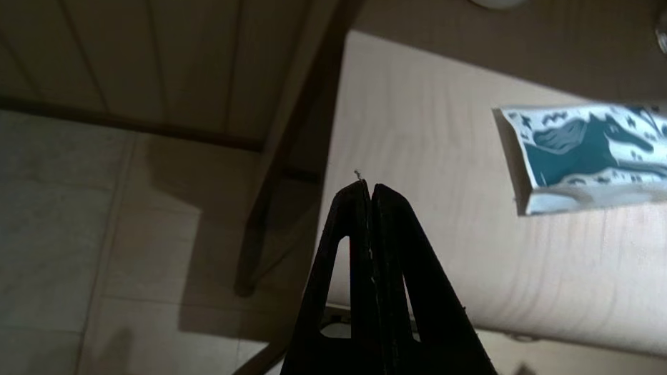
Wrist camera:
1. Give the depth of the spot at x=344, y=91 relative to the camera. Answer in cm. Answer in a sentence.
The spot at x=344, y=91 lies at roughly 35.8 centimeters from the camera.
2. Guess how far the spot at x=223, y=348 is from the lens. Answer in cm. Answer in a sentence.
The camera sees the spot at x=223, y=348 at a depth of 99.2 centimeters.
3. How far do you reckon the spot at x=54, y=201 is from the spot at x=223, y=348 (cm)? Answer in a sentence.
The direct distance between the spot at x=54, y=201 and the spot at x=223, y=348 works out to 48.6 centimeters.
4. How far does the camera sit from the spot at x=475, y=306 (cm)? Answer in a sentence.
By my estimate, the spot at x=475, y=306 is 34.3 centimeters from the camera.
